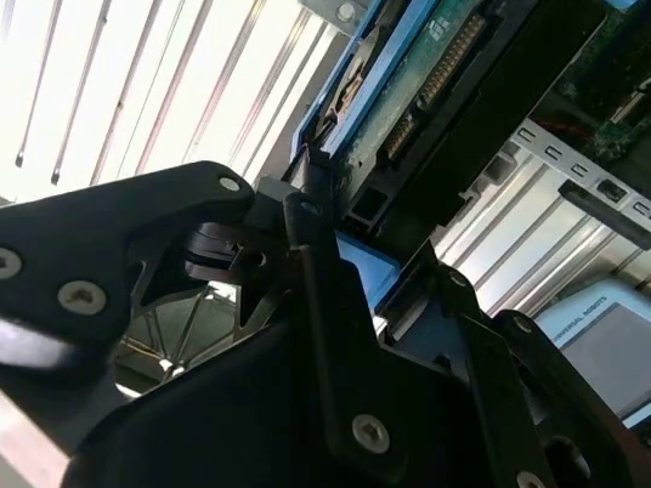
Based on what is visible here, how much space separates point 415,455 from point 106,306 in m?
0.05

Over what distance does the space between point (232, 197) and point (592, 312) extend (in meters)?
0.55

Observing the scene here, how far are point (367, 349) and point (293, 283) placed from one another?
0.83 inches

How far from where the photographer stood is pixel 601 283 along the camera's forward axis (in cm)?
53.1

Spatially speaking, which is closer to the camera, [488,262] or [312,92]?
[312,92]

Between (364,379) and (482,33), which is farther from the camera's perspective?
(482,33)

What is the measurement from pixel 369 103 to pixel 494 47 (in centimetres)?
4.8

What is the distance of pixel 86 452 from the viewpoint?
0.06 m

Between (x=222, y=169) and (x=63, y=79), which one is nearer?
(x=222, y=169)

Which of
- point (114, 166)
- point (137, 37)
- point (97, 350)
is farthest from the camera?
point (114, 166)

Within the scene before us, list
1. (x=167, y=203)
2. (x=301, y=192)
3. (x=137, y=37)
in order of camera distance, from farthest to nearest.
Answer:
(x=137, y=37) > (x=301, y=192) > (x=167, y=203)

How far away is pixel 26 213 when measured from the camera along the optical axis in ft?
0.25

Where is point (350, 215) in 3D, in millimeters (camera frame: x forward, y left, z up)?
(129, -7, 8)

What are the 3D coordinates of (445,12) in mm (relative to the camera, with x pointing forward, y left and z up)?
(122, -31, 60)

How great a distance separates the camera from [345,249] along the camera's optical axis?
0.424 feet

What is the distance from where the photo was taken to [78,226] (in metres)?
0.08

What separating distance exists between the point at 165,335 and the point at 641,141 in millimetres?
1626

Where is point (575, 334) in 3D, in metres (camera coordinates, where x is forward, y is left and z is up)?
(0.558, -0.290, -0.105)

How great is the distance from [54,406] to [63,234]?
27 millimetres

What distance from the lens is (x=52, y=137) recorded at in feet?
1.65

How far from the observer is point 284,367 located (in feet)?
0.26

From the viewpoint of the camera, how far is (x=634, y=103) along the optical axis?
1.349 feet

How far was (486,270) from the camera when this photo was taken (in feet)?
1.84
